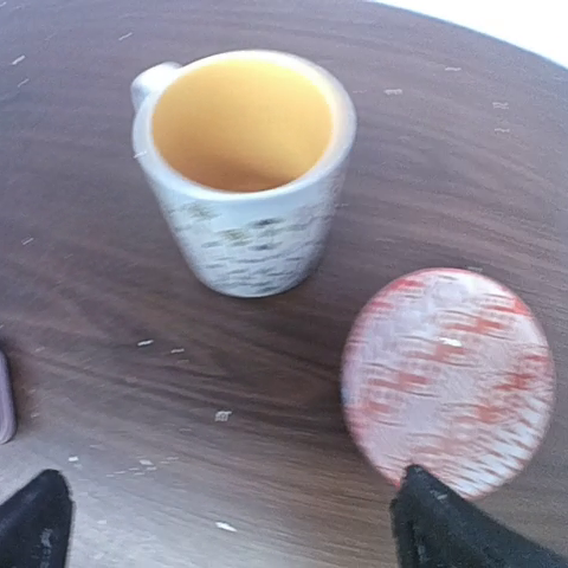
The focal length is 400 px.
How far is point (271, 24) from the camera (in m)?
0.353
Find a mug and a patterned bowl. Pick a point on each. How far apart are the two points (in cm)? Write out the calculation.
Mug: pixel (245, 133), depth ~ 20.6 cm
Patterned bowl: pixel (447, 369), depth ~ 18.4 cm
Difference in the image plane ~ 16.4 cm
Depth difference = 20.6 - 18.4 = 2.2 cm
Straight-line distance = sqrt(difference in the image plane**2 + depth difference**2) = sqrt(16.4**2 + 2.2**2) = 16.5 cm
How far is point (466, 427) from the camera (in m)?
0.171
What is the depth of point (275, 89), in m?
0.179
